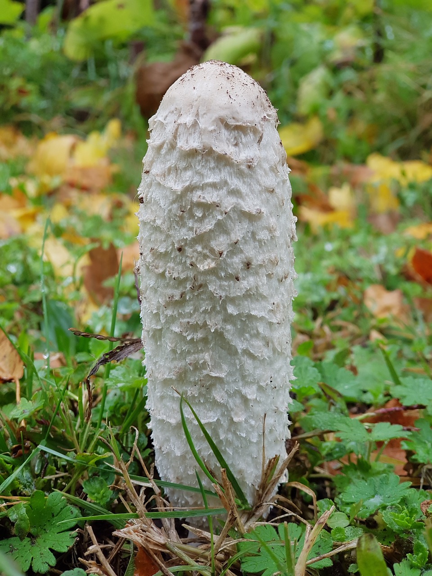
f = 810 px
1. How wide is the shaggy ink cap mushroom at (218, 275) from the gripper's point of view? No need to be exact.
roughly 4 cm
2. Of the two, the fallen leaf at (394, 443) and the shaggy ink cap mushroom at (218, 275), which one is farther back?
the fallen leaf
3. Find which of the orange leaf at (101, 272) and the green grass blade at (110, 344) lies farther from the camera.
the orange leaf
